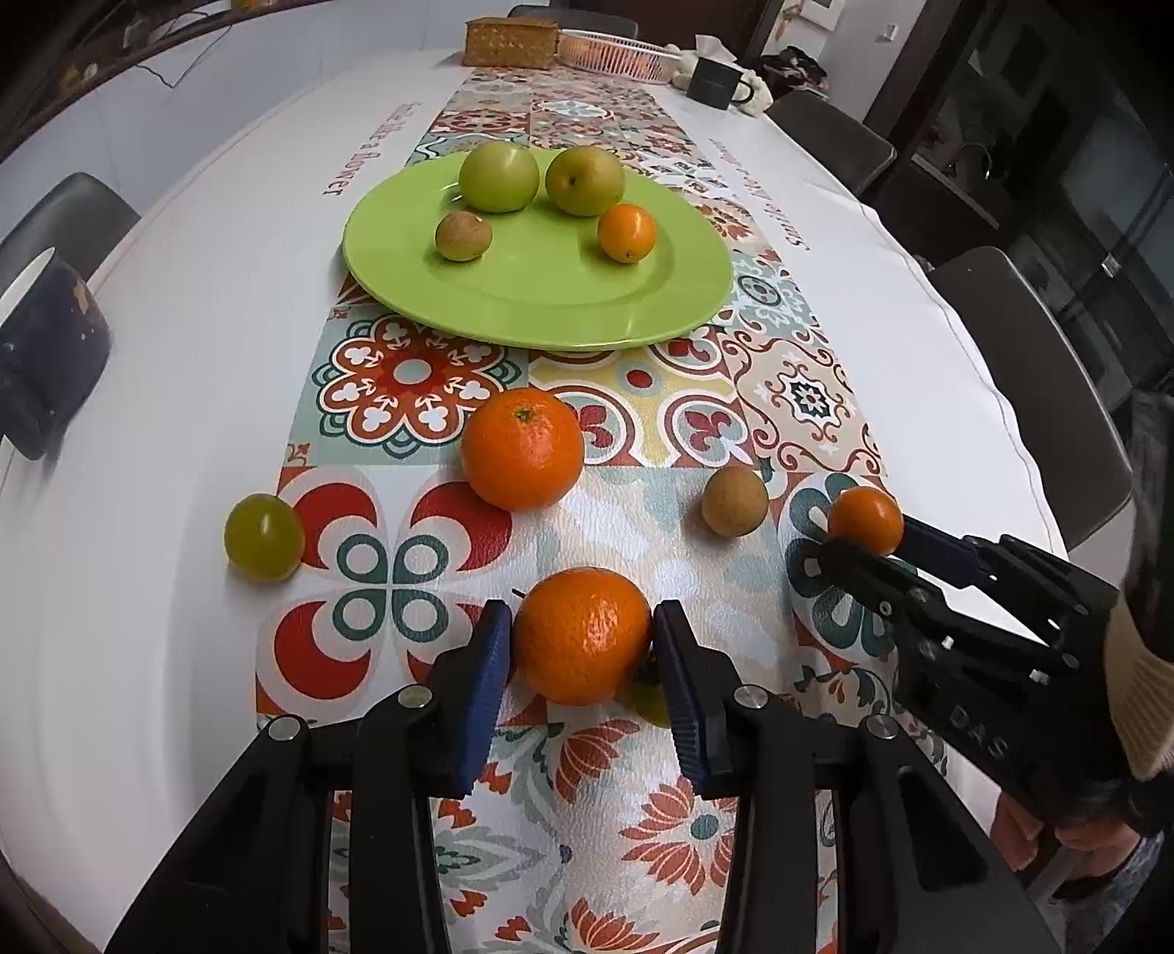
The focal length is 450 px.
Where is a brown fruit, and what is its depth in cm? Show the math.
Position in the image: (735, 498)
Endpoints: (729, 537), (741, 466)
Size in the image = √((741 − 729)² + (537 − 466)²) = 72 px
Physical size ≈ 2.6 cm
Distance = focal length × physical size ÷ size in the image = 450 × 2.6 ÷ 72 = 16.2 cm
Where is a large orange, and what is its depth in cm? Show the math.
Position in the image: (523, 439)
Endpoints: (462, 456), (582, 441)
Size in the image = √((582 − 462)² + (456 − 441)²) = 121 px
Physical size ≈ 3.8 cm
Distance = focal length × physical size ÷ size in the image = 450 × 3.8 ÷ 121 = 14.1 cm
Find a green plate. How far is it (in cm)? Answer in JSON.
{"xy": [544, 286], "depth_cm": 20.4}
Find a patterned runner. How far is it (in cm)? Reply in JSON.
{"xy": [580, 842], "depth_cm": 11.1}
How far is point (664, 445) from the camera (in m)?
0.181
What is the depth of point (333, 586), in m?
0.132
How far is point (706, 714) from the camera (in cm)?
7.3
